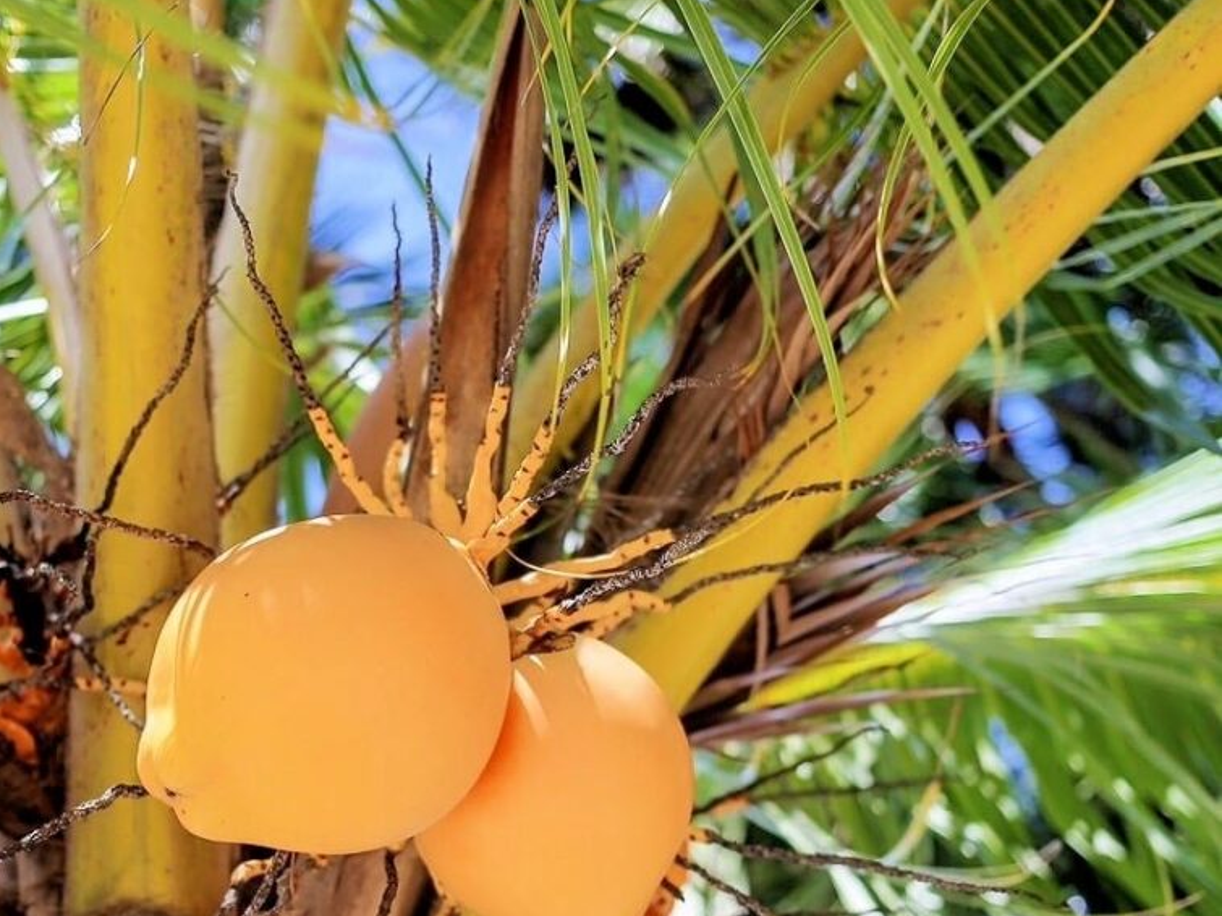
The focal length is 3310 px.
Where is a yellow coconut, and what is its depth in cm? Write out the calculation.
Pixel: (327, 688)
Edges: (148, 788), (494, 596)
Size in pixels = √((494 − 148)² + (788 − 596)²) = 396 px
True size ≈ 20.6 cm
Distance from the camera = focal length × true size / size in pixels = 3310 × 20.6 / 396 = 172.2 cm
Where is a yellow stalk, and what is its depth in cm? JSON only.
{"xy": [297, 112], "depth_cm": 251.0}
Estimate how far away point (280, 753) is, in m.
1.71
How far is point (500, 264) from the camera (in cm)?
204.8
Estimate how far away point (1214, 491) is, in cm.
223.5
